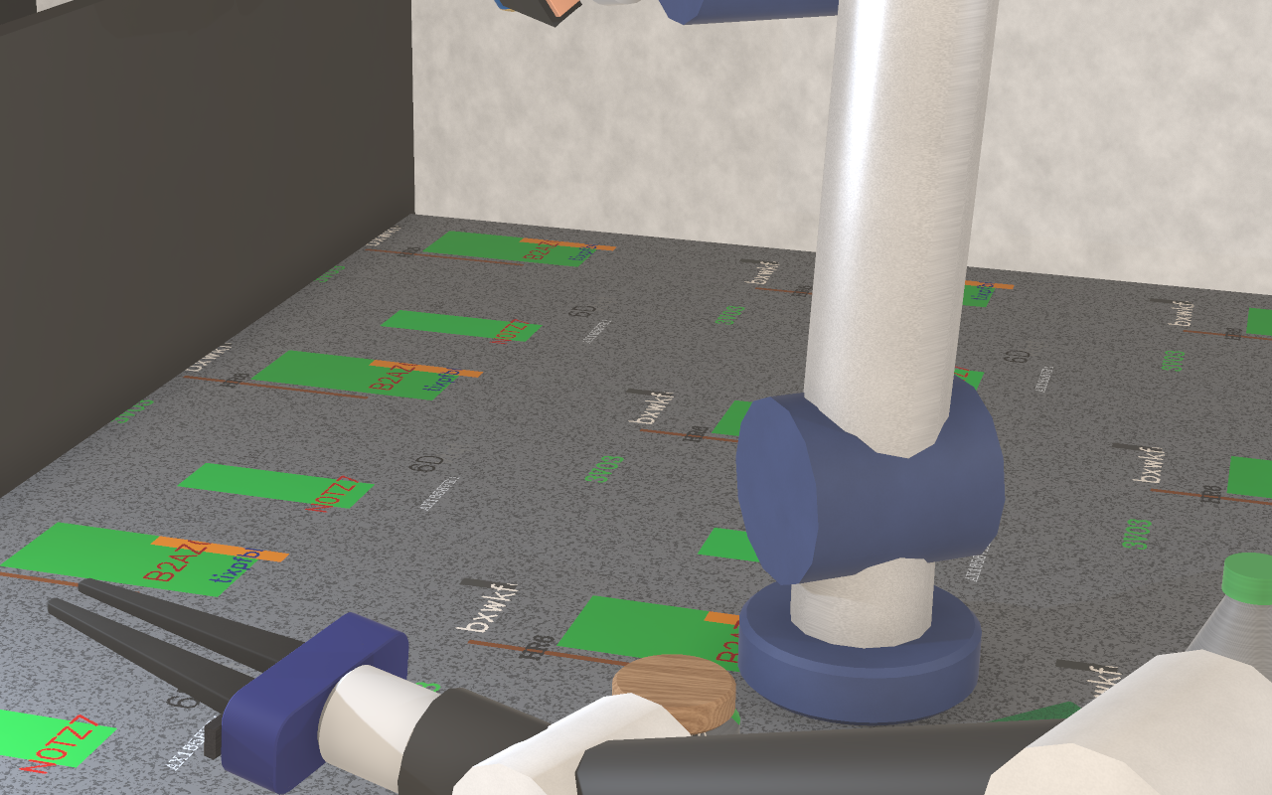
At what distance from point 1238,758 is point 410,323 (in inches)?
51.51

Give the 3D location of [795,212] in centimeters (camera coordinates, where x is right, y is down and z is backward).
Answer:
(28.7, -33.4, -413.6)

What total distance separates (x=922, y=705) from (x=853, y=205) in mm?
282

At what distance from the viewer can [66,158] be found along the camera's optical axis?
1.573 metres

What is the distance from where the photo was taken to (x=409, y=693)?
3.102 feet

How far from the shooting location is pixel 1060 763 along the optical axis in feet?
2.122

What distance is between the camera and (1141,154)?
12.071 ft

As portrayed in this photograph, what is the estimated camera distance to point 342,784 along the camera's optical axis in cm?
118.8

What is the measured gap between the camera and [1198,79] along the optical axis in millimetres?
3584

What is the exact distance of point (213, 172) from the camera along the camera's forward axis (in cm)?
179.4

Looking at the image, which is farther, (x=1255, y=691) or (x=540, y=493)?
(x=540, y=493)

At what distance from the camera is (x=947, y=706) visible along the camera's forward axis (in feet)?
4.156

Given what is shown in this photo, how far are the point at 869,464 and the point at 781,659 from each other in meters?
0.123

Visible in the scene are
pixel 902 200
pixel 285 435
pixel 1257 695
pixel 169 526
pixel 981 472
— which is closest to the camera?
pixel 1257 695

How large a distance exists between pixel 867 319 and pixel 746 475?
0.139 m

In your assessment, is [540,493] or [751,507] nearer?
[751,507]

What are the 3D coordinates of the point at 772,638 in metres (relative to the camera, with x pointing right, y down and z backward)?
(0.076, 0.134, -1.277)

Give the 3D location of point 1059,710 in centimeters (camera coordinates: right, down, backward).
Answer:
(22.5, 16.6, -122.0)

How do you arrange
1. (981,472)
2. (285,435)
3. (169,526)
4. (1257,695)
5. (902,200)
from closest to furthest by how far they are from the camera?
(1257,695) → (902,200) → (981,472) → (169,526) → (285,435)

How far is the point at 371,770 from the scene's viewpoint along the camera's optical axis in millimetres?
941

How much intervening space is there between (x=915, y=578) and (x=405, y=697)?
40.7cm

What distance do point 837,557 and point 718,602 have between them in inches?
7.39

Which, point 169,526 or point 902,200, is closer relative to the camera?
point 902,200
